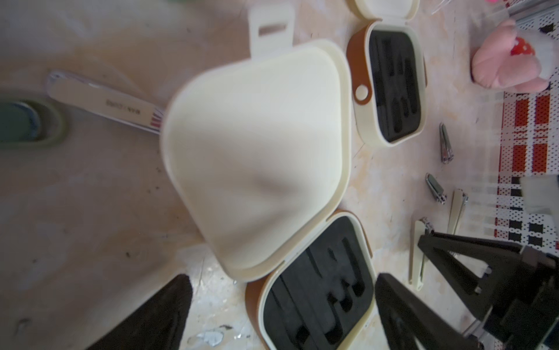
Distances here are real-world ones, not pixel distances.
Straight-line distance, the spot at pixel x=279, y=251 to the spot at pixel x=340, y=19: 18.4 centimetres.
Between the spot at pixel x=410, y=244 and the spot at pixel x=383, y=225, the distance is 7.1 centimetres.
The estimated depth of the spot at pixel x=65, y=311 from the camera is 8.5 centimetres.
Between the spot at pixel x=383, y=225 and the spot at pixel x=247, y=114, the one that lies farther from the camera is the spot at pixel x=383, y=225.
The spot at pixel x=65, y=311 and the spot at pixel x=247, y=114 sit about 11.3 centimetres from each other.
The z-distance from the camera to the spot at pixel x=461, y=189 is 32.5 centimetres.
